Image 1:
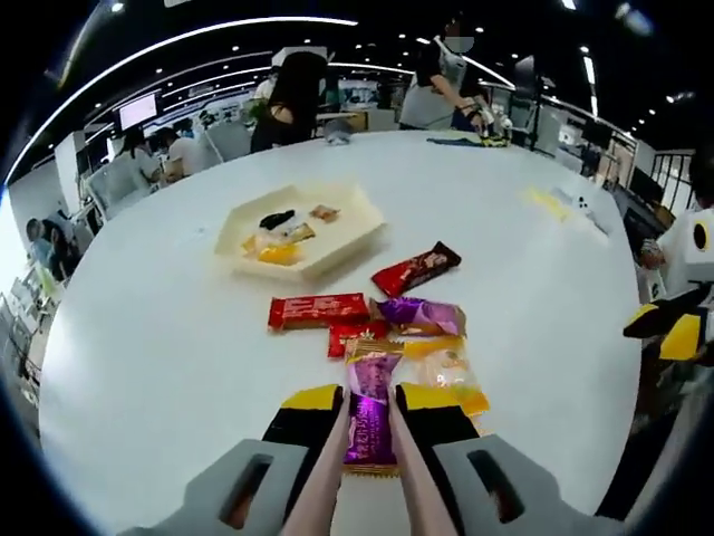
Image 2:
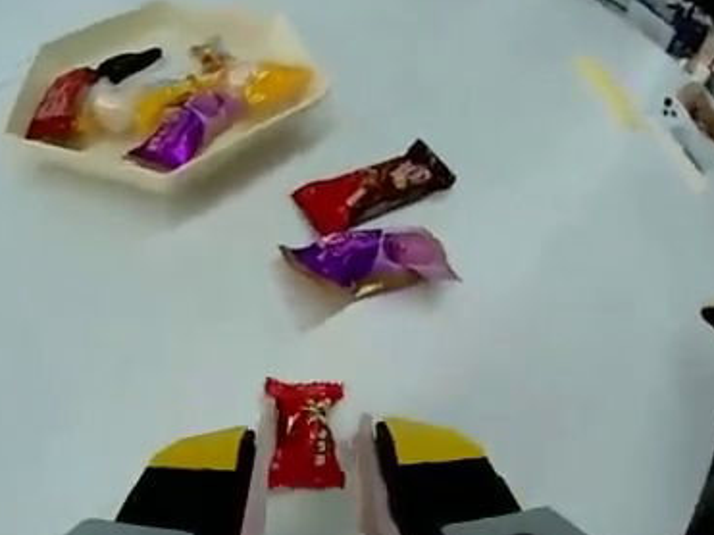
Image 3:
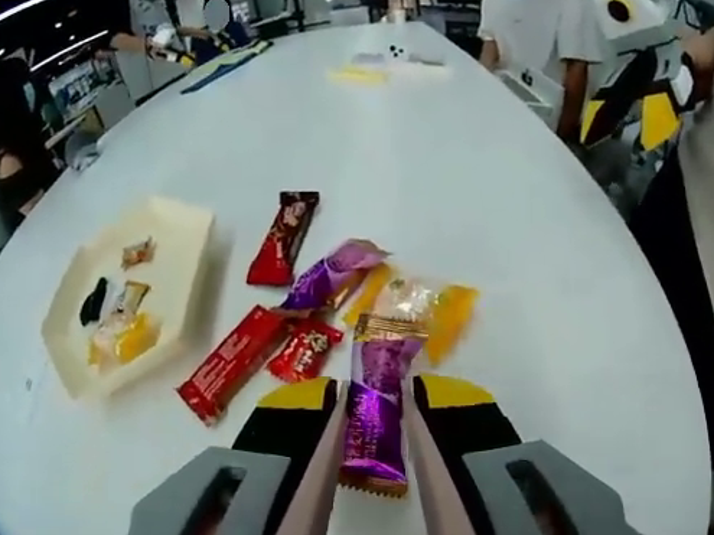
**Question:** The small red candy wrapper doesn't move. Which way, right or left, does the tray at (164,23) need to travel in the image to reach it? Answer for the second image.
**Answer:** Right.

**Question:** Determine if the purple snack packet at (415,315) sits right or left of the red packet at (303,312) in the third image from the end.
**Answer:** Right.

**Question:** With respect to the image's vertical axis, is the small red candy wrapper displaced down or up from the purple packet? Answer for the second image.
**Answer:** Down.

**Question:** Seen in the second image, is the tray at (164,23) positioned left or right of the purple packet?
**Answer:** Left.

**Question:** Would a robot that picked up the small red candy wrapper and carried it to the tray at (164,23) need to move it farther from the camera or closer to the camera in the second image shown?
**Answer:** Farther.

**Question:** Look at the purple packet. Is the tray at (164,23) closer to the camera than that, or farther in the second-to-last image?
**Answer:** Farther.

